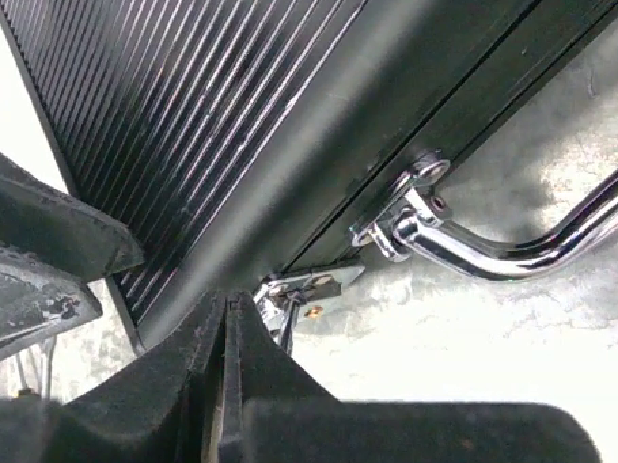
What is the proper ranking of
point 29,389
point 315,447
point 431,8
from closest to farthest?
point 315,447 < point 431,8 < point 29,389

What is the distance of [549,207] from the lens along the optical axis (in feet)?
0.510

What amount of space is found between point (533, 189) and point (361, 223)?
0.045 metres

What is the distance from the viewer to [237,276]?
15.7cm

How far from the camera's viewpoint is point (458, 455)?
0.032 meters

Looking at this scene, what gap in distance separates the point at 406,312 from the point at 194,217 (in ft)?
0.249

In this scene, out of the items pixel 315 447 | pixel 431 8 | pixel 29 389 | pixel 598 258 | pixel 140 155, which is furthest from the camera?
pixel 29 389

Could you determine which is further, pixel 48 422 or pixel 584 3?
pixel 584 3

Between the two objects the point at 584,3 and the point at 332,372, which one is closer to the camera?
the point at 584,3

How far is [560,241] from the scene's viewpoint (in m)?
0.148

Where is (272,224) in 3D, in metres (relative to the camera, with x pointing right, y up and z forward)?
(-0.009, 0.002, 0.144)

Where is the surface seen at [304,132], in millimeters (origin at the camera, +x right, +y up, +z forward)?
(-1, 21, 126)

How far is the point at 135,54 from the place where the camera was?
170 mm

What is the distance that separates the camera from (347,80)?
0.384 feet

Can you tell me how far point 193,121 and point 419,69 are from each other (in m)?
0.064

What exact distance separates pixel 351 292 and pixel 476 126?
0.081 meters

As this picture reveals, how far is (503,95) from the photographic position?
137mm

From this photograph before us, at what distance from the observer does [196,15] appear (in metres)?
0.146

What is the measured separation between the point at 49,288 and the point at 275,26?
0.091m

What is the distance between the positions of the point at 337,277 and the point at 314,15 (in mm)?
86

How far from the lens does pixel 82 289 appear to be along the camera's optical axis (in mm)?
154

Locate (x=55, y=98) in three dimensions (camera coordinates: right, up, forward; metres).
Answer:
(-0.097, 0.051, 0.214)

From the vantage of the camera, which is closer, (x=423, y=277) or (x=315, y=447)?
(x=315, y=447)
